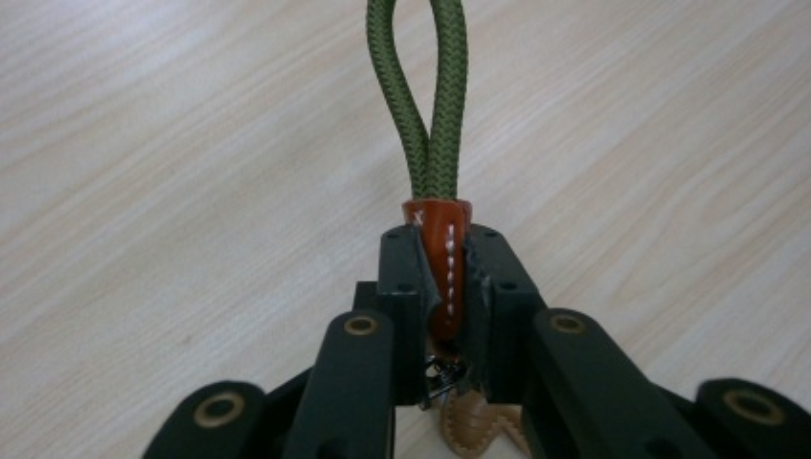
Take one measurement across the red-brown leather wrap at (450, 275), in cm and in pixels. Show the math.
Real size ≈ 2.9 cm
Edges: (434, 200), (460, 321)
Size in the image = √((460 − 434)² + (321 − 200)²) = 124 px
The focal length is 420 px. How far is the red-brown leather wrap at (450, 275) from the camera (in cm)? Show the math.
Distance = focal length × real size / size in the image = 420 × 2.9 / 124 = 9.8 cm
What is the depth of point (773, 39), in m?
0.180
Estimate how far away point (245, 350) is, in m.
0.141
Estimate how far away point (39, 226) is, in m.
0.154
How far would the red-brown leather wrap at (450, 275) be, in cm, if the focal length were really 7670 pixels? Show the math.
Distance = focal length × real size / size in the image = 7670 × 2.9 / 124 = 179.4 cm
